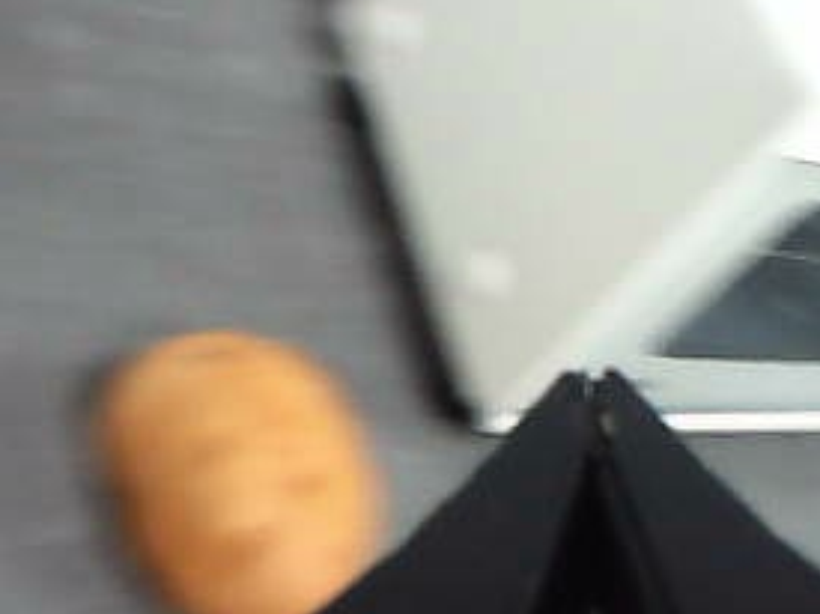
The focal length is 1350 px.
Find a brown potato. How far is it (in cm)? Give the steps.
Position in the image: (240, 460)
Opposite edges: (136, 544), (347, 403)
Size in the image = sqrt((347 - 136)**2 + (544 - 403)**2) = 254 px
Physical size ~ 7.1 cm
Depth = focal length * physical size / size in the image = 1350 * 7.1 / 254 = 37.7 cm
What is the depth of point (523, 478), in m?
0.105
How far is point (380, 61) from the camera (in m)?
0.505
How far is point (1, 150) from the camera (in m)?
0.464
